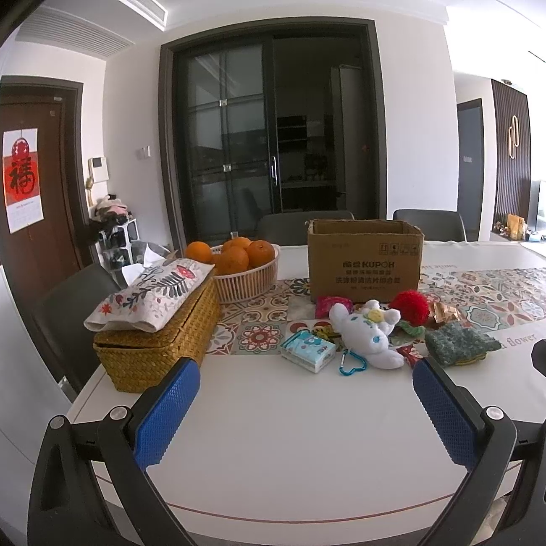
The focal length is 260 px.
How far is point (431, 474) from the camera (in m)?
0.20
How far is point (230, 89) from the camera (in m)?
1.37
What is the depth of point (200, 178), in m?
1.66
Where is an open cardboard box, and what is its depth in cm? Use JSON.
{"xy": [364, 261], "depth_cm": 49.6}
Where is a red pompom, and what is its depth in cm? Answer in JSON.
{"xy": [410, 307], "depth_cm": 42.0}
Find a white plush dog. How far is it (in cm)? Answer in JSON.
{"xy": [372, 336], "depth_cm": 37.0}
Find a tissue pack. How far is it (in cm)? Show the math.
Pixel: (308, 351)
Opposite edges: (286, 338), (329, 362)
Apparent span = sqrt((329 - 286)^2 + (362 - 338)^2) = 49 px
True span: about 7.8 cm
Depth = focal length * true span / apparent span = 260 * 7.8 / 49 = 41.4 cm
